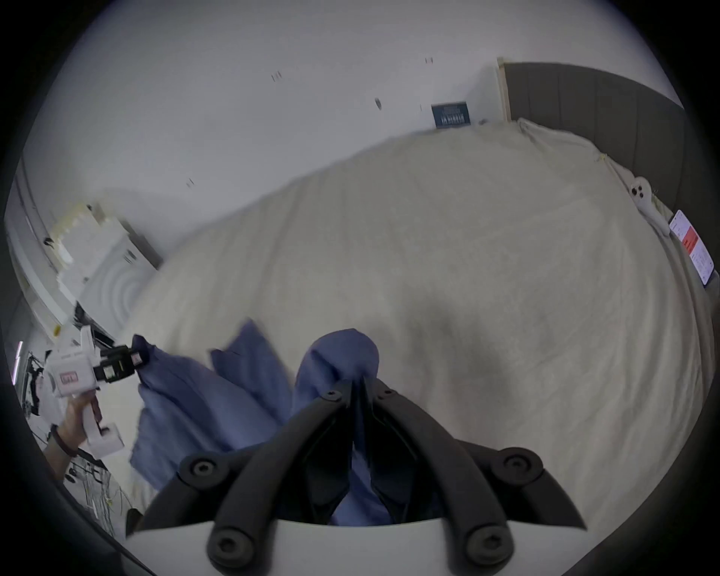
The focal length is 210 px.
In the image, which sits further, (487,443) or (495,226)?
(495,226)

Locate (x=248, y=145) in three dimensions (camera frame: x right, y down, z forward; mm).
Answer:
(-499, -635, 724)

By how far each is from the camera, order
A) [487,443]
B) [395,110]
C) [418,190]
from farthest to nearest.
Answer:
[395,110]
[418,190]
[487,443]

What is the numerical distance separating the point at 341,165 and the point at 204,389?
75.0 cm

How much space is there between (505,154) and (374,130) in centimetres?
58.9

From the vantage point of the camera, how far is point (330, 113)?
2.228 feet

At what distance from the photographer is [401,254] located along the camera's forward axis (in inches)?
10.63

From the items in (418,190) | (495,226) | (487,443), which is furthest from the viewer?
(418,190)

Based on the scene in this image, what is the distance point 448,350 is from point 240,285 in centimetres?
36.0

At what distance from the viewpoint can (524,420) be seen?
0.113m

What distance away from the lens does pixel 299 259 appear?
34.0cm

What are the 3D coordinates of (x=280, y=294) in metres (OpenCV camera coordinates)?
(-0.117, 0.009, 0.299)

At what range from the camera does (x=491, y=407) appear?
133 millimetres

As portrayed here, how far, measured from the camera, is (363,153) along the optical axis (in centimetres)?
71.4

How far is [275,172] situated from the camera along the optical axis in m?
0.832

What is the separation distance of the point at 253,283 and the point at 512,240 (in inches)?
15.79

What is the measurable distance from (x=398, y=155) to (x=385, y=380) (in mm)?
613

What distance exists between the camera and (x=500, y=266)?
206 millimetres

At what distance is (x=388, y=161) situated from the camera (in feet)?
1.748

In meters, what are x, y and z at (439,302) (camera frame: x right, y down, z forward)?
(0.081, 0.015, 0.209)

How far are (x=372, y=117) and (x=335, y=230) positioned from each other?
0.708m

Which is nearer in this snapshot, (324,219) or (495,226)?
(495,226)

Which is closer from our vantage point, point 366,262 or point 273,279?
point 366,262
